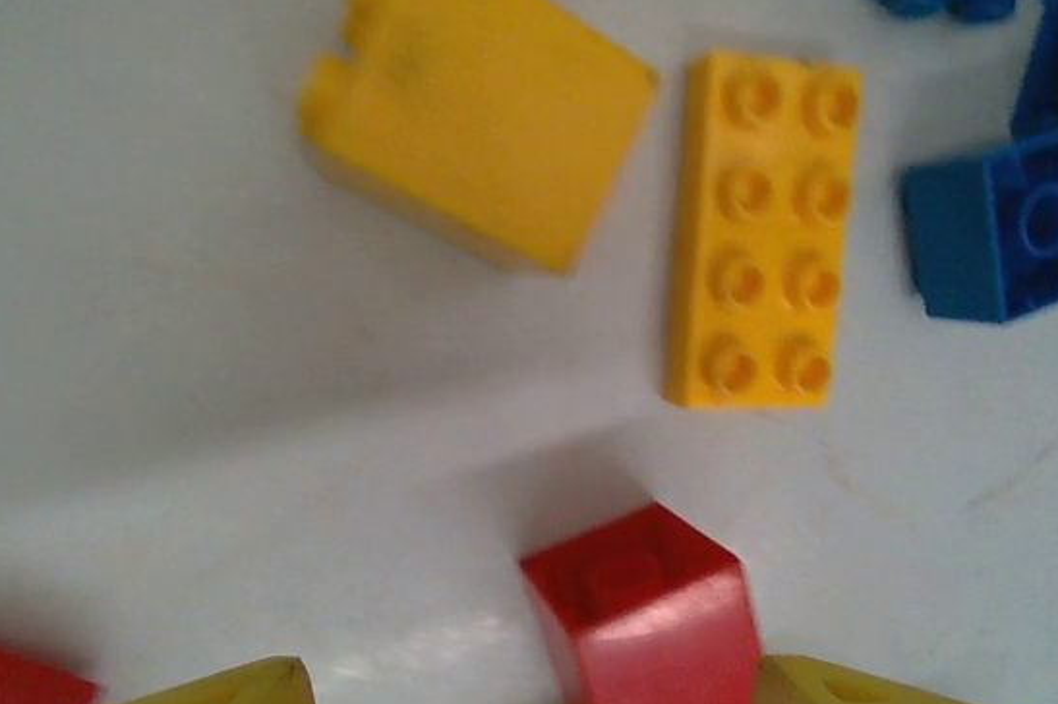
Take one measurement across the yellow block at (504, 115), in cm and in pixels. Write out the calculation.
Physical span ≈ 4.1 cm
Endpoints: (342, 35), (617, 172)
Span in the image = √((617 − 342)² + (172 − 35)²) = 307 px
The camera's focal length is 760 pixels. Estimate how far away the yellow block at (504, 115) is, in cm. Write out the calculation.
Depth = focal length × physical span / span in the image = 760 × 4.1 / 307 = 10.1 cm
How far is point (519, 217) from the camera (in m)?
0.10
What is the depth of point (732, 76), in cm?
13.2
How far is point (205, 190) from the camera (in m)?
0.12
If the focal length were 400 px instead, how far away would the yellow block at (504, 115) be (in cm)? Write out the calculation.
Depth = focal length × physical span / span in the image = 400 × 4.1 / 307 = 5.3 cm
